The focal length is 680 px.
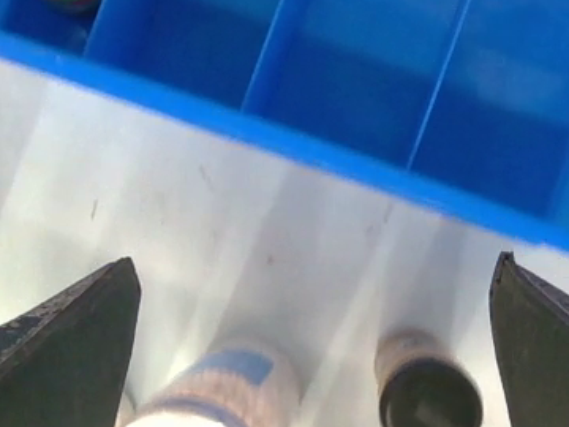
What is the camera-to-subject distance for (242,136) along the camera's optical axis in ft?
0.979

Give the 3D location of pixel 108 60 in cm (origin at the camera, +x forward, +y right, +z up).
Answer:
(35.5, -9.1, 7.9)

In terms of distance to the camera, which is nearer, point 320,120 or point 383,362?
point 383,362

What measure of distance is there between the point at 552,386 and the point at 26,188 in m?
0.350

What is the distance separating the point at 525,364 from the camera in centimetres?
12.1

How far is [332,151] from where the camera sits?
0.295 metres

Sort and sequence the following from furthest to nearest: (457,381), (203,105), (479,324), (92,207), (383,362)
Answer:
(92,207) → (479,324) → (383,362) → (203,105) → (457,381)

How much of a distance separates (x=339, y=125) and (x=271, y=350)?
0.420 feet

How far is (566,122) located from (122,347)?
301mm

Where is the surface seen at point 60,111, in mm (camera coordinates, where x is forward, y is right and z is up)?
(397, -128, 59)

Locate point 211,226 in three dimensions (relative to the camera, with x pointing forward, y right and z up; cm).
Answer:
(38.6, -4.1, -0.7)

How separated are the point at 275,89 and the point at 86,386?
0.281 m

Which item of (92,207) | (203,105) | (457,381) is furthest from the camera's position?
(92,207)

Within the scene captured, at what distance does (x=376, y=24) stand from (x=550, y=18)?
96 mm

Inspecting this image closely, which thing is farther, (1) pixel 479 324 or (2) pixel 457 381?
(1) pixel 479 324

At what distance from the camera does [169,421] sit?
23.5 cm

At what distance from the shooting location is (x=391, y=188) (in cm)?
29.3

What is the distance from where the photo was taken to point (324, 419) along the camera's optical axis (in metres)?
0.376

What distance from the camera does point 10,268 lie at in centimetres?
39.7

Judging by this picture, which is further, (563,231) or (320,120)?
(320,120)

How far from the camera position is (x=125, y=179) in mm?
392

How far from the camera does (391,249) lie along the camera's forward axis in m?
0.375

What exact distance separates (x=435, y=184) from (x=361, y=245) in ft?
0.311
